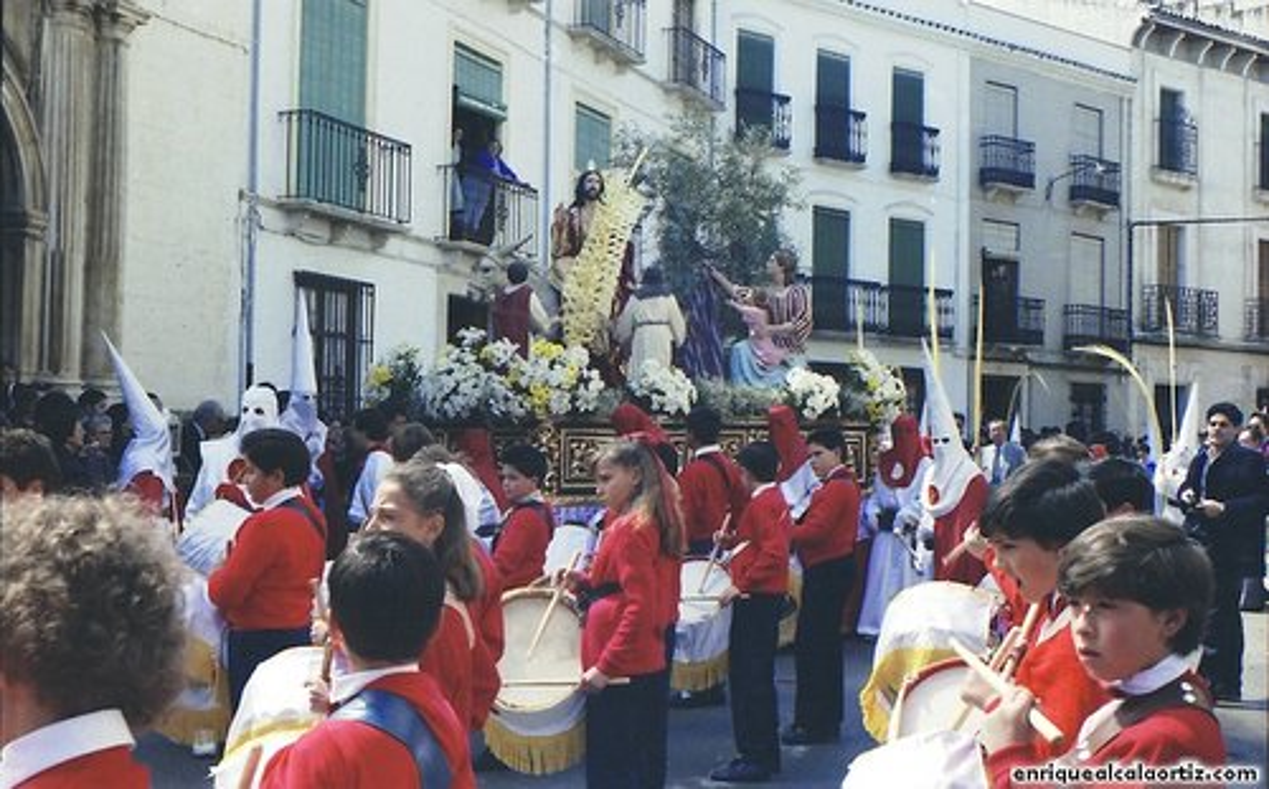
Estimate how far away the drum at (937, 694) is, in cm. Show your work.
Edges: (886, 733), (979, 713)
Physical size ≈ 25.4 cm
Apparent size = √((979 - 886)² + (733 - 713)²) = 95 px
Focal length ≈ 1580 px
Depth = focal length × physical size / apparent size = 1580 × 25.4 / 95 = 422.4 cm
